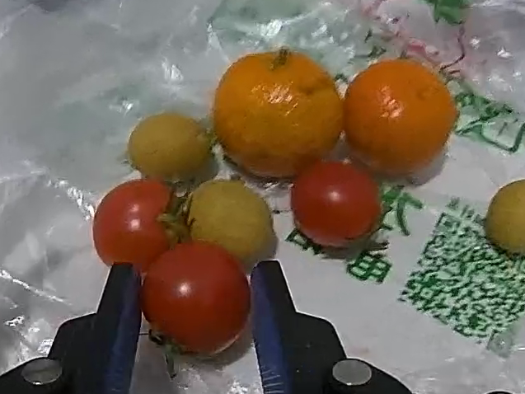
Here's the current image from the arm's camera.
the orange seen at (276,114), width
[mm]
About 42mm.
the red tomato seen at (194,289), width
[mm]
About 25mm.
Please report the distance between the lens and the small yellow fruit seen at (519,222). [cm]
About 13.4cm.
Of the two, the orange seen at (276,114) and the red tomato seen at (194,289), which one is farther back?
The orange.
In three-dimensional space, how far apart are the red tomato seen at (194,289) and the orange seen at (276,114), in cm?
About 6.4cm.
